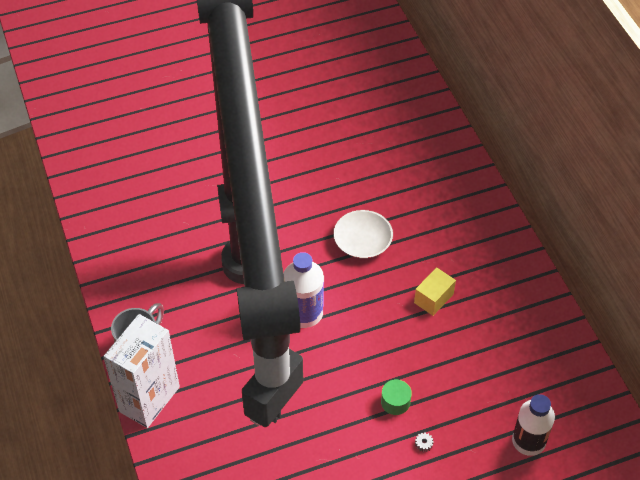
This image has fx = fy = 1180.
The spot at (236, 117) or the bottle at pixel (533, 425): which one is nearer the camera? Answer in JSON.
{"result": "spot at (236, 117)"}
what depth is the cylinder at pixel (396, 397) at
Use feet. Answer in JSON.
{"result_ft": 6.0}
What's the depth to the spot at (95, 365)? Use feet. Answer in JSON.
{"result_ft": 8.8}
So how far away from us is the box at pixel (142, 370) in this picture? Use feet. Answer in JSON.
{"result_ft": 5.6}
how far apart the bowl at pixel (363, 233) and the box at pixel (142, 370)
Use feet. Answer in JSON.
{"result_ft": 1.7}
what depth is the bowl at pixel (363, 233) at
Use feet. Answer in JSON.
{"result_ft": 6.7}
Would you say the spot at (301, 320) is behind the spot at (81, 336), depth-wise, from the camera's view? Answer in JSON.
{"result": false}
For the spot at (163, 274) and the spot at (130, 356), which is farther from the camera? Answer in JSON.
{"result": "spot at (163, 274)"}
